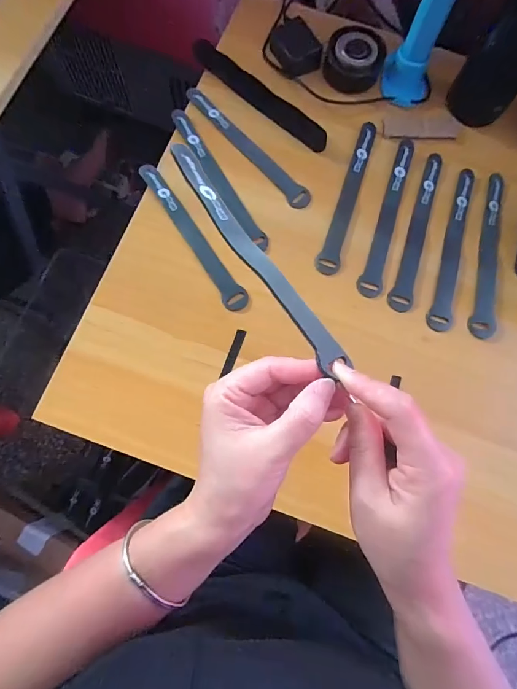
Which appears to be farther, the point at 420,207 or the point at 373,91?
the point at 373,91

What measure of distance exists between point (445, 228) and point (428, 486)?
33.8 cm

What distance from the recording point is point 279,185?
0.432 m

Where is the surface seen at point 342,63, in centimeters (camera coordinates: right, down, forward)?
(10.7, -35.7, 47.2)

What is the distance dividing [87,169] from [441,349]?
0.916m

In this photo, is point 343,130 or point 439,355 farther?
point 343,130

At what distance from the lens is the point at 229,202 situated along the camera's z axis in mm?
414

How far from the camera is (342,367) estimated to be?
212 millimetres

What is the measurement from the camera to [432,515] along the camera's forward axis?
0.191 metres

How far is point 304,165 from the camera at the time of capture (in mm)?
443

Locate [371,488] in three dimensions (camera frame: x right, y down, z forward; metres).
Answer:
(0.062, 0.079, 0.204)

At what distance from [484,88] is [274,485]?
53.8cm

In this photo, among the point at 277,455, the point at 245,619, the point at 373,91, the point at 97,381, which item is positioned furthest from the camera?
the point at 373,91

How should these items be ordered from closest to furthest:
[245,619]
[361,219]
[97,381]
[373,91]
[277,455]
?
[277,455] < [245,619] < [97,381] < [361,219] < [373,91]

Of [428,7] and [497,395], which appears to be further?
[428,7]

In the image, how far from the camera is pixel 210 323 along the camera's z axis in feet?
1.318

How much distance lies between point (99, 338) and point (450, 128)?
49.5 cm

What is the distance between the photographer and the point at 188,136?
44.3 centimetres

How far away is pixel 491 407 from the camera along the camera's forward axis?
14.65 inches

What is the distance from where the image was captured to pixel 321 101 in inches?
18.92

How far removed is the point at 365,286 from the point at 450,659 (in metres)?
0.305

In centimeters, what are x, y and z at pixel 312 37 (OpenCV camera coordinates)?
(7.1, -40.1, 48.5)

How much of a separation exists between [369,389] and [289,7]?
589 mm
